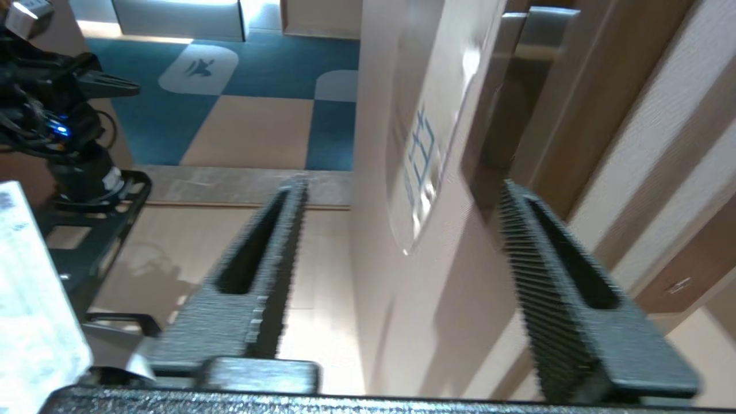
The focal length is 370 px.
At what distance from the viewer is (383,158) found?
0.624m

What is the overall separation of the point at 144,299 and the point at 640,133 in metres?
1.282

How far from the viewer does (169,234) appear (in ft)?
4.255

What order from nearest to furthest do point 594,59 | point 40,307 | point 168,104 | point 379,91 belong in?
point 594,59
point 40,307
point 379,91
point 168,104

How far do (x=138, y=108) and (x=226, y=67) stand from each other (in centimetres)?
68.1

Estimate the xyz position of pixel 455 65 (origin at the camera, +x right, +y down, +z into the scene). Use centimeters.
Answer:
(6.6, -11.0, 28.9)

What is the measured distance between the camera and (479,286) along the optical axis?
0.814 feet

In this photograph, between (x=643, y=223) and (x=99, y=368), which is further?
(x=99, y=368)

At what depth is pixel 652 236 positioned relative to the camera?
125 millimetres

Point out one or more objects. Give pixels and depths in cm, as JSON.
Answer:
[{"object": "sign", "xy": [428, 144], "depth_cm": 36.6}]

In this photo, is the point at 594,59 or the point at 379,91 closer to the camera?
the point at 594,59

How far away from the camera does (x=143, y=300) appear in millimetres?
1100

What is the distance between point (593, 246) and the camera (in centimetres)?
14.4

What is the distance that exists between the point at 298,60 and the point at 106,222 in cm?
224.8

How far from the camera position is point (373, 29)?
729mm

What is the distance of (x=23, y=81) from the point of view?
474 millimetres

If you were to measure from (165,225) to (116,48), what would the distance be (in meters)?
1.953

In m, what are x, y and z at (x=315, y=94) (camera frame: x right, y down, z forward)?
(-0.325, -0.664, 2.200)
